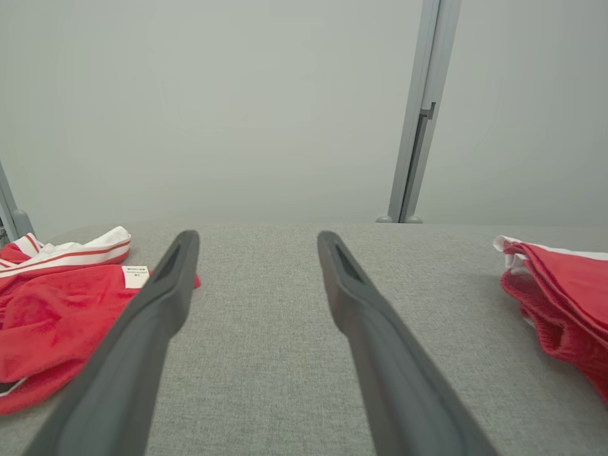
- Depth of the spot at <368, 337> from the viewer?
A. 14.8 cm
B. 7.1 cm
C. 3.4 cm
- B.
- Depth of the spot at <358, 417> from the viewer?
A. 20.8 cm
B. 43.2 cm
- A.
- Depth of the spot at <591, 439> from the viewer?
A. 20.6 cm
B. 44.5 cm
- A.
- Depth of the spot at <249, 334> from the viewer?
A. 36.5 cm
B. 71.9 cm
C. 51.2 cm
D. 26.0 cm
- D.
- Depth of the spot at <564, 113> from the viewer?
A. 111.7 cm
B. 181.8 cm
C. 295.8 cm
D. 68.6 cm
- D.
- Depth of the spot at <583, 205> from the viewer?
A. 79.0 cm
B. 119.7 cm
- A.
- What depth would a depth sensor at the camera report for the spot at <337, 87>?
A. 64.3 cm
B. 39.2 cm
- A.
